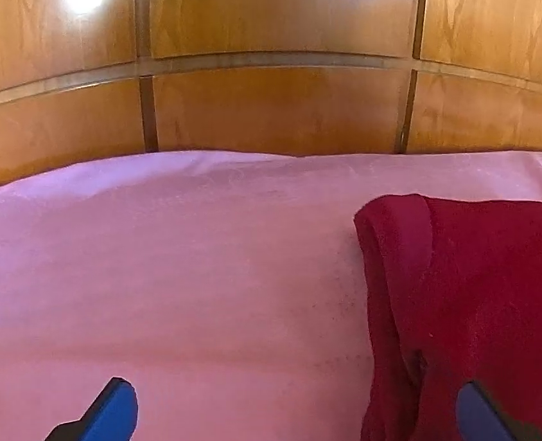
0.15 m — is the spot at pixel (322, 359) closer than that to the camera? -> No
What's the distance to the spot at pixel (78, 220) from the camera position (meters)? -> It's roughly 0.382 m from the lens.
What's the distance to the spot at pixel (216, 276) from the camera position (meters)? -> 0.300 m, roughly.
Let me know the depth of the spot at pixel (131, 324). Give it in meters. -> 0.254 m or so.
From the camera, how far is the spot at pixel (20, 67) (meters)? -> Close to 0.422 m.
distance from camera to the spot at pixel (533, 13) (meters)? -> About 0.532 m from the camera.
